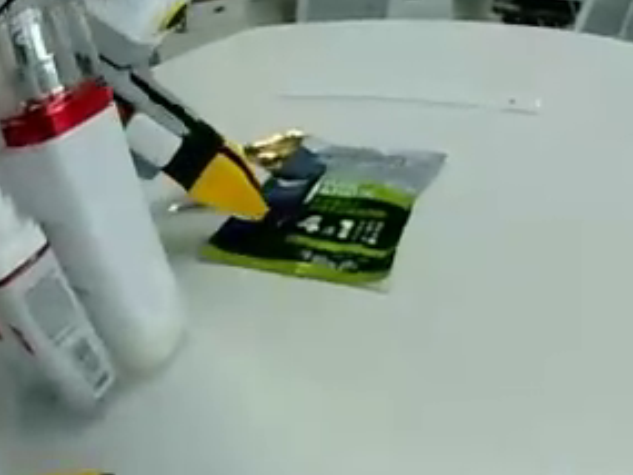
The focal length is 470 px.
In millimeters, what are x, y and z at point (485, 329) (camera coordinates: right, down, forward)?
(77, 41, 201)

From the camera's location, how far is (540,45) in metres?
0.695

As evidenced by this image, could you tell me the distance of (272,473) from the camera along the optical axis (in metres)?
0.155

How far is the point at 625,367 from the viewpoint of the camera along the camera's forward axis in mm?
168

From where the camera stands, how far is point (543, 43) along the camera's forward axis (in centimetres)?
71.3

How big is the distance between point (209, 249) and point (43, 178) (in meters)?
0.144

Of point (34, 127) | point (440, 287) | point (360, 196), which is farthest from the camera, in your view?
point (360, 196)

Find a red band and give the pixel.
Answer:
(58,116)

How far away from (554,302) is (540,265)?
3.0cm

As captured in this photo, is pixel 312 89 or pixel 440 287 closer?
pixel 440 287

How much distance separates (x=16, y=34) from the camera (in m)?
0.125

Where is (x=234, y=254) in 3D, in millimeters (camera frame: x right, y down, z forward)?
(-48, 10, 273)

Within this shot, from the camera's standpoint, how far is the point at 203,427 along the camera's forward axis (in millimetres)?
176

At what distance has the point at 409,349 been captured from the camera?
0.649 feet

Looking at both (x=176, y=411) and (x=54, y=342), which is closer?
(x=54, y=342)

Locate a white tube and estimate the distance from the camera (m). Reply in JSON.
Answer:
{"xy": [25, 296], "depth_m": 0.142}

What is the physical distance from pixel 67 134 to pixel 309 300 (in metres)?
0.141

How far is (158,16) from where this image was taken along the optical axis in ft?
0.789

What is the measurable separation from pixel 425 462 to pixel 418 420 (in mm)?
19
